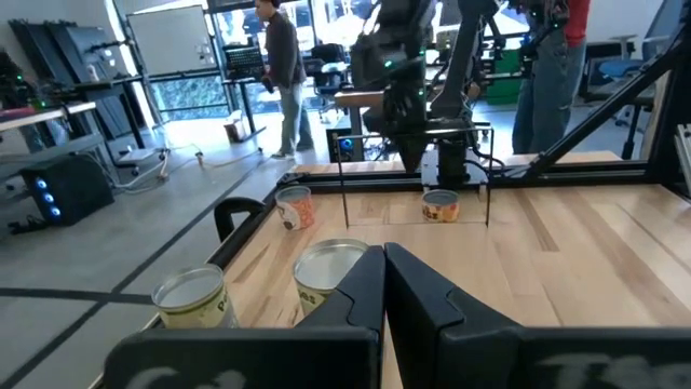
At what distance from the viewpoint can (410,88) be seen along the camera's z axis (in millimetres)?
517

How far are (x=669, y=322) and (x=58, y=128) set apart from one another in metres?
4.347

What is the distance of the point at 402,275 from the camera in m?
0.083

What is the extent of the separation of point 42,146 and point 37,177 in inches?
33.61

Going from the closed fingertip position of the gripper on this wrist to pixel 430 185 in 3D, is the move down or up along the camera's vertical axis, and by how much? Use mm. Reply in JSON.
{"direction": "up", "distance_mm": 44}

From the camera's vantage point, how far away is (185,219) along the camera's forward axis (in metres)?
2.707

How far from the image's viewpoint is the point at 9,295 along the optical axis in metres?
2.037

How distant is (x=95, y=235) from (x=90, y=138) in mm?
1069

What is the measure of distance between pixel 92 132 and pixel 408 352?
4.313 metres

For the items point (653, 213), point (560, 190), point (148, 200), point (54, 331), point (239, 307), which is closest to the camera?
point (239, 307)

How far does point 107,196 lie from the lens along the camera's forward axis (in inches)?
124.52

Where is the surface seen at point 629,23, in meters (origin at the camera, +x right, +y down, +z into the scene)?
(3.079, -1.912, 3.790)

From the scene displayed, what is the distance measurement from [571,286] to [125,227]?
304.7cm

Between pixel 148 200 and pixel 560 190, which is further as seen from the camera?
pixel 148 200

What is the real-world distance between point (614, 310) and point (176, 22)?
5369 millimetres

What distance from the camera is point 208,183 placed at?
3.369 m

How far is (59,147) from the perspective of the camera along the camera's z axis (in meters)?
2.991

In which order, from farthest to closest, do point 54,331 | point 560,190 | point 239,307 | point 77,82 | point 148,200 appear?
point 77,82 > point 148,200 > point 54,331 > point 560,190 > point 239,307

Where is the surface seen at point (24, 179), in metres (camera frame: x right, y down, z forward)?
(-2.505, -0.138, 2.667)

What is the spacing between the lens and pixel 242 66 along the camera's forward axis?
4.242 metres

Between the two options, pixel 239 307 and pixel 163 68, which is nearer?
pixel 239 307

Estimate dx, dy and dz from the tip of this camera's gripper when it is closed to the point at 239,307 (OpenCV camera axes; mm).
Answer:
(-155, 125, 350)

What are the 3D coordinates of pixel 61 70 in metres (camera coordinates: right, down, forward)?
(-2.959, -1.304, 3.550)

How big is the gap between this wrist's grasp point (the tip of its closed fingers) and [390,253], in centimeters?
1.2

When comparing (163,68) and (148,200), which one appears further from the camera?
(163,68)

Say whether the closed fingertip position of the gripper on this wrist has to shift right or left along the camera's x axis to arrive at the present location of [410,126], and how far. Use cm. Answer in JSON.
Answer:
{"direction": "right", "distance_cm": 8.5}

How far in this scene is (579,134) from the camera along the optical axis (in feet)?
2.047
